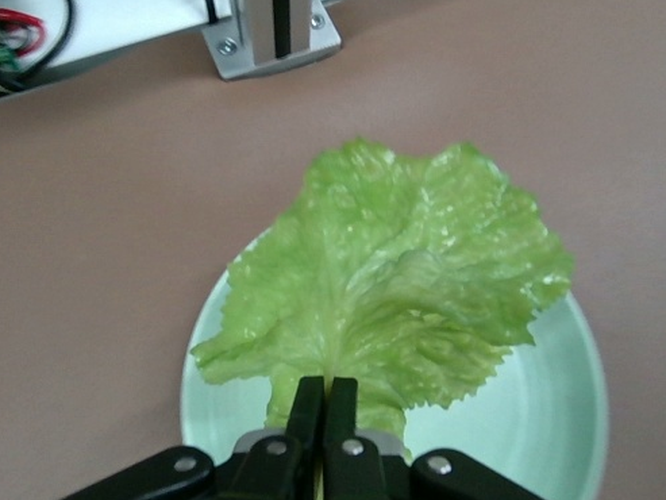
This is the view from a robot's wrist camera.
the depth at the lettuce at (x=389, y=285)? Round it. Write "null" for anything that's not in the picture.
About 17 centimeters from the camera.
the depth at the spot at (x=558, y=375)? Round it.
I'd estimate 26 centimeters.
